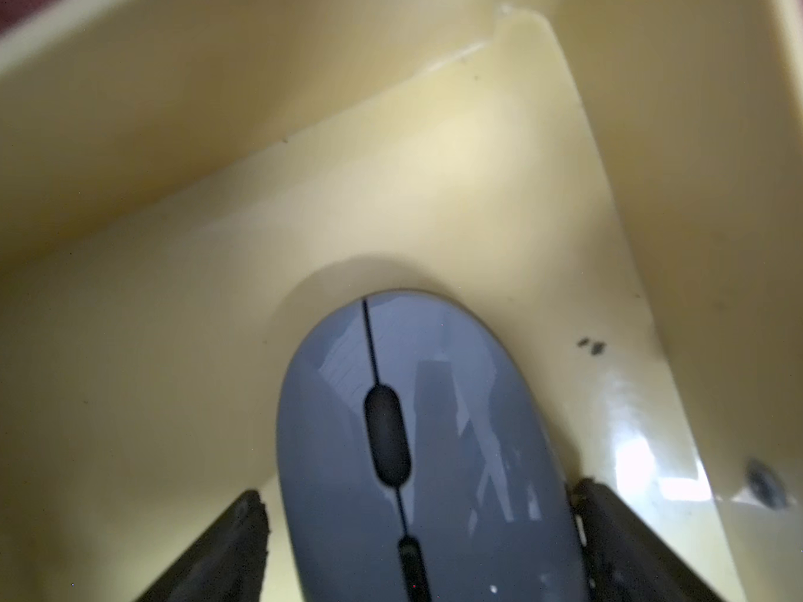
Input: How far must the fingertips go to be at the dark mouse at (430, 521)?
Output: The gap is 1.2 cm.
